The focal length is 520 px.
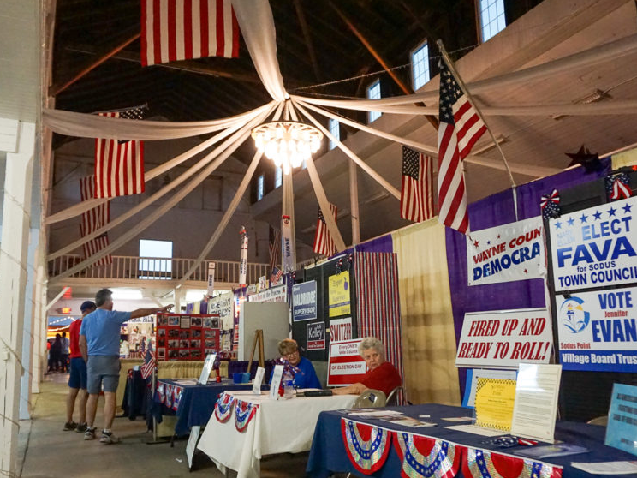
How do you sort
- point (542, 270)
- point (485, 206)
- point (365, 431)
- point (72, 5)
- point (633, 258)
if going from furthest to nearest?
point (72, 5), point (485, 206), point (542, 270), point (633, 258), point (365, 431)

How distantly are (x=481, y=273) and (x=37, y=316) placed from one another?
10.9 meters

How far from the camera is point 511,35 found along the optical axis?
840 centimetres

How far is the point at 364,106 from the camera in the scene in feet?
19.3

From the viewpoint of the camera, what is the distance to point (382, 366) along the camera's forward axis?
4.22 meters

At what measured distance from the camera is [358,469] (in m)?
2.73

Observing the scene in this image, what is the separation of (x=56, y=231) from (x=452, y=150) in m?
17.1

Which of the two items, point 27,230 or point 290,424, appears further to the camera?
point 27,230

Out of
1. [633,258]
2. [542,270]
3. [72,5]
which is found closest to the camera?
[633,258]

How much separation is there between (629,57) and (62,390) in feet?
44.5

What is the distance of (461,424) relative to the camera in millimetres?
2598

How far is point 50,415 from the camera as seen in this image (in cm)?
806

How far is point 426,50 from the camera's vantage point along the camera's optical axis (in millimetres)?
11275

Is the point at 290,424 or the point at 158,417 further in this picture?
the point at 158,417

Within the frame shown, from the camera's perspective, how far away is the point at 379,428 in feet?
8.48

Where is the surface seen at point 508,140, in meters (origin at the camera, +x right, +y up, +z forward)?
(3.49, 1.83, 9.93)

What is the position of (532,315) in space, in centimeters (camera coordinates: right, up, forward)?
(170, -61, 427)

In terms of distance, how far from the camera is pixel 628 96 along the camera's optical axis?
843 centimetres

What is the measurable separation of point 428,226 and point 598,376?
8.70 ft

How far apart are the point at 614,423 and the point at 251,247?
726 inches

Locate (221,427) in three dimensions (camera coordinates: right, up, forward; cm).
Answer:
(-77, -149, 407)

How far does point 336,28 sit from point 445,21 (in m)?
2.83

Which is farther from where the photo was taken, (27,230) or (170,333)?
(170,333)
